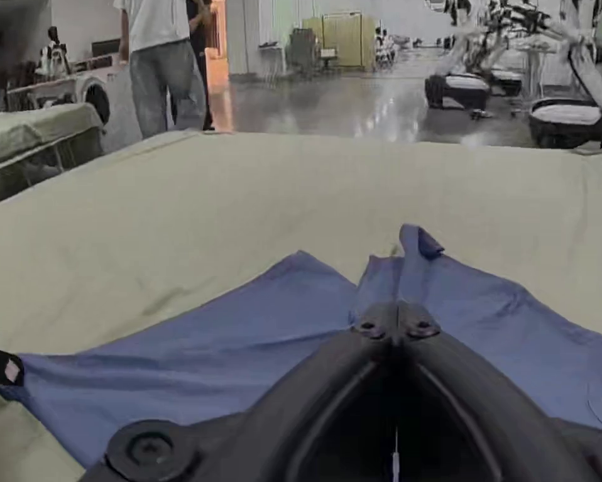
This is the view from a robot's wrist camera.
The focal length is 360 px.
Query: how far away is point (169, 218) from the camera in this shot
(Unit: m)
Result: 0.69
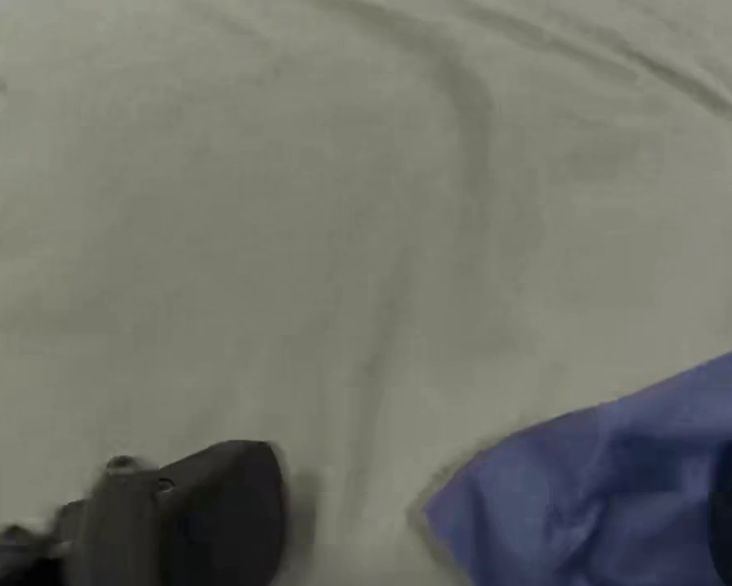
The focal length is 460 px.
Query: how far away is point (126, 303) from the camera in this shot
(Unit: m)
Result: 0.16
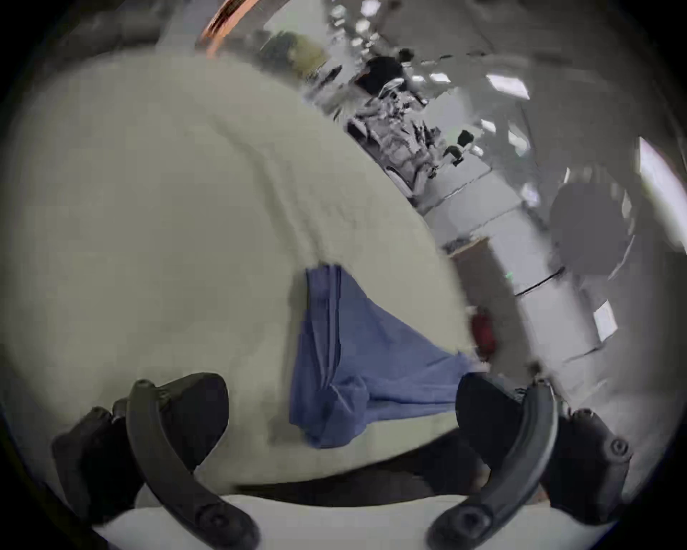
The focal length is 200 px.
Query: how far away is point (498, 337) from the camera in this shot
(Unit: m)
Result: 0.93
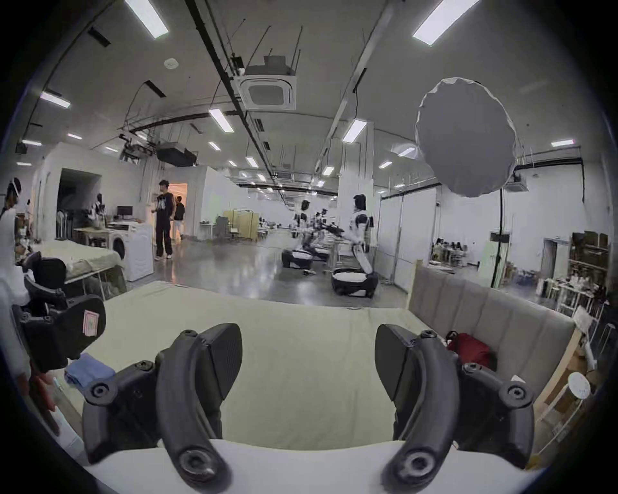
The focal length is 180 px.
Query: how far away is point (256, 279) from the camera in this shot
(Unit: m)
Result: 3.14
